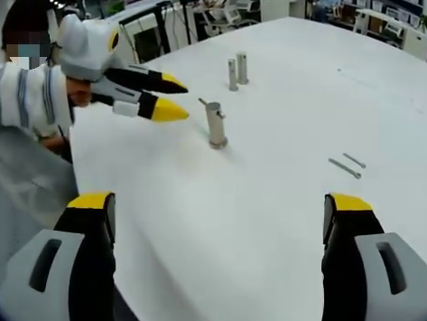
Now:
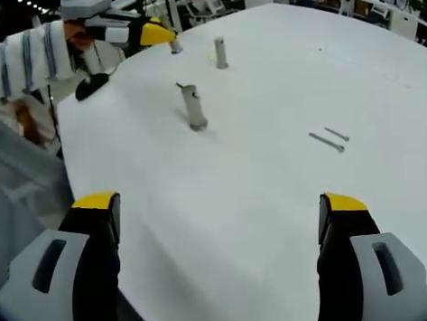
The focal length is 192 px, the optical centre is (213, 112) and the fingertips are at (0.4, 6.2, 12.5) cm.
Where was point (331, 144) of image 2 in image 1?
[350, 171]
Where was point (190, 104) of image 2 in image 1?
[212, 122]
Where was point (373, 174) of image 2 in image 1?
[385, 201]
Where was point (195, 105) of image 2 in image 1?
[217, 123]
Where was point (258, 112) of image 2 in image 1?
[279, 134]
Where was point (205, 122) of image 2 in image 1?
[225, 141]
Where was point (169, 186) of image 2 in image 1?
[185, 205]
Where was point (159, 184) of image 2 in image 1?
[174, 202]
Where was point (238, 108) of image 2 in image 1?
[259, 129]
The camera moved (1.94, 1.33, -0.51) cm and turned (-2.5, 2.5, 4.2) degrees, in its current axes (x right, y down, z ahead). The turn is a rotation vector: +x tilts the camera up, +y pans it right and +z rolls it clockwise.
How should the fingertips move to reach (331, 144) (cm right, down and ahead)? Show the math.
In image 1: (350, 171)
Lens distortion: too large to triangulate
Depth ≈ 21.2 cm
Right of the camera ≈ 15.3 cm
Down from the camera ≈ 4.2 cm
Offset = (right, down, depth) - fingertips = (15.3, 4.2, 21.2) - (0.4, 6.2, 12.5) = (14.9, -2.0, 8.7) cm
Would closing now pinch that exact spot? no
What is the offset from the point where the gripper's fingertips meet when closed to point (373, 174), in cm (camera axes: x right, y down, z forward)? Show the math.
In image 1: (385, 201)
Lens distortion: too large to triangulate
Depth ≈ 16.3 cm
Right of the camera ≈ 19.3 cm
Down from the camera ≈ 7.5 cm
Offset = (right, down, depth) - fingertips = (19.3, 7.5, 16.3) - (0.4, 6.2, 12.5) = (18.9, 1.3, 3.8) cm
Would closing now pinch that exact spot? no
